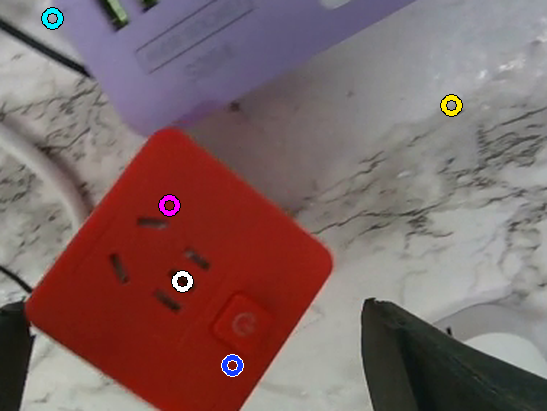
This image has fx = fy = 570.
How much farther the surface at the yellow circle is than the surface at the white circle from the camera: 0.040 m.
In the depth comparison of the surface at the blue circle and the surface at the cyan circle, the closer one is the surface at the blue circle.
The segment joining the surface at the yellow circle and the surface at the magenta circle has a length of 0.093 m.
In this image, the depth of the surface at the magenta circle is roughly 0.137 m.
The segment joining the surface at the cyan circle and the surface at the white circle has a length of 0.099 m.
